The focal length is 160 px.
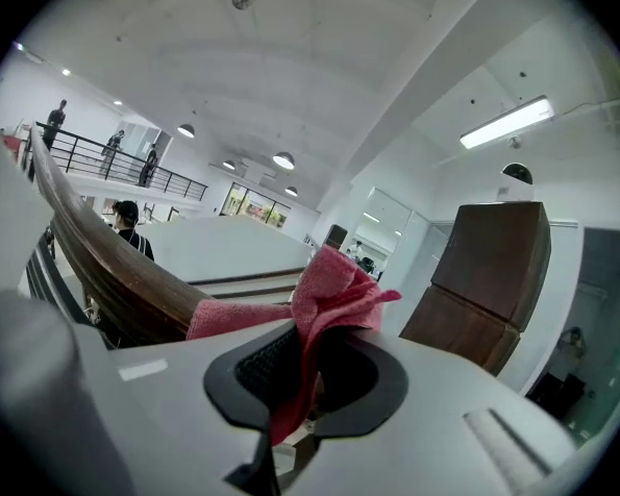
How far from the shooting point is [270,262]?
4.716ft

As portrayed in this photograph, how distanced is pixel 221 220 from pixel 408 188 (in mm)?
2705

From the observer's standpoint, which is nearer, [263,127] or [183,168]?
[263,127]

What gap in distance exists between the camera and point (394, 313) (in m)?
2.362

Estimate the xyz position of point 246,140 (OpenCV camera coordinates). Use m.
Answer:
(-2.106, -3.532, 4.366)

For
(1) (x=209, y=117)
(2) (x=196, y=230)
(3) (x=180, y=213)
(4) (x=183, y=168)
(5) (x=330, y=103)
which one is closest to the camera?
(2) (x=196, y=230)

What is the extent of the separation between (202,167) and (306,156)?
4.668m

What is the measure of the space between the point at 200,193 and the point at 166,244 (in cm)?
628.8

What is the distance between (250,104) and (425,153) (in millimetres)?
3792

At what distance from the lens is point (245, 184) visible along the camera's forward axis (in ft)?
21.162

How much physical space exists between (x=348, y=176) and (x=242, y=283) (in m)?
1.944

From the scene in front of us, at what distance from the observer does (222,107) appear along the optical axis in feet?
9.674

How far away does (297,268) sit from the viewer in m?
1.439

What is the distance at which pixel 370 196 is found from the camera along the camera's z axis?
7.505 ft

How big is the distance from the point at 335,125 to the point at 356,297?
3.681 metres

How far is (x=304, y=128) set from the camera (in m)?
3.139

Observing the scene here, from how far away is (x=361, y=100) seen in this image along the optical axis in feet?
6.171

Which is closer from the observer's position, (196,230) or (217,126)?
(196,230)

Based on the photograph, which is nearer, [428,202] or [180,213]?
[428,202]

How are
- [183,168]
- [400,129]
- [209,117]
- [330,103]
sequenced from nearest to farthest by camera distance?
[400,129] → [330,103] → [209,117] → [183,168]

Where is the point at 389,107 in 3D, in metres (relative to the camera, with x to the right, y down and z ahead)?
(0.506, -0.899, 0.736)

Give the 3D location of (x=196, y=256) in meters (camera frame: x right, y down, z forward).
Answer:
(-1.159, 0.096, 1.414)

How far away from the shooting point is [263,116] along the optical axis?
3075 mm
